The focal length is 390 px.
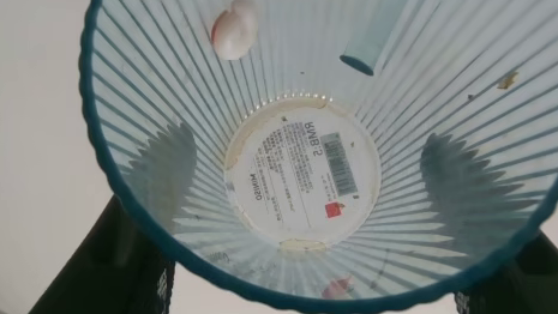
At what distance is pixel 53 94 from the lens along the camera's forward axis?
395 millimetres

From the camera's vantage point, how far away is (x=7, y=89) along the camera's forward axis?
1.319 feet

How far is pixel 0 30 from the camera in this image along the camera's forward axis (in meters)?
0.39

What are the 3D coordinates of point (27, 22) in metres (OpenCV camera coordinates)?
(-0.250, -0.134, 0.383)

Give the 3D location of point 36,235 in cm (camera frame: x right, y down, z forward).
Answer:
(-27.9, 9.1, 44.0)

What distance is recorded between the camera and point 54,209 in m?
0.43

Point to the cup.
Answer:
(337, 113)

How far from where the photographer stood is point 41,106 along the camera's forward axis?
1.313 feet

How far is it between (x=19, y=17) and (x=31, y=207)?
0.20 metres

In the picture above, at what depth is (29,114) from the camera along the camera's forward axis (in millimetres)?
405

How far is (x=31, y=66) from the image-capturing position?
39.2 cm

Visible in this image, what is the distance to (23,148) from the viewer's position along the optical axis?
1.360 ft
